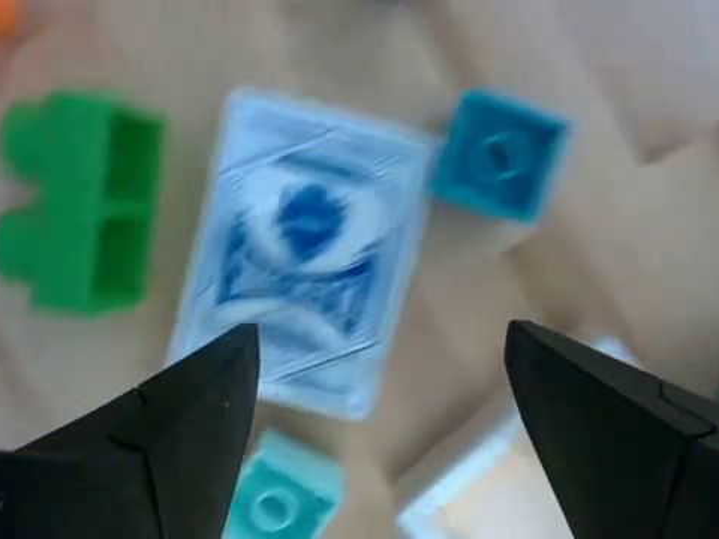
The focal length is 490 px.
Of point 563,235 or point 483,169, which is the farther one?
point 563,235

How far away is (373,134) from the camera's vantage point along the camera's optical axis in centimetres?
14.7

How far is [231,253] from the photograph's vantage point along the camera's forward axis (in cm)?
15.0

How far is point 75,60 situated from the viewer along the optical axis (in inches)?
6.30

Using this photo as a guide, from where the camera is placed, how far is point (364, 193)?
14.9cm

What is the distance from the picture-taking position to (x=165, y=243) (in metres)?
0.167

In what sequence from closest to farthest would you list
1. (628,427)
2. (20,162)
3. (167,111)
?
(628,427), (20,162), (167,111)

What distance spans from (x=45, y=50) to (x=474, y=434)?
19.4 cm

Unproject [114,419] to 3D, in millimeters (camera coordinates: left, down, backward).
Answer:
(32, 20, -63)

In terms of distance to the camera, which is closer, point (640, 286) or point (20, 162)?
point (20, 162)

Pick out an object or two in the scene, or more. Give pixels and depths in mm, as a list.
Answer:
- blue-backed card [298, 250]: 150 mm

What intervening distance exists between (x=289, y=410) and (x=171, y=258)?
68 mm

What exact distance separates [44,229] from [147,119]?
46 mm

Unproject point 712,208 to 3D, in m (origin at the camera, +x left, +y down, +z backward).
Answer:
(-0.122, -0.021, -0.170)

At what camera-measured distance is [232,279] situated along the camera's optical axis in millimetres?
151

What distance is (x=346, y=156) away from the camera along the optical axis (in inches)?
5.81

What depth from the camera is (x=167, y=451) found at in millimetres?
62

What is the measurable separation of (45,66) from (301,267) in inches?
4.38
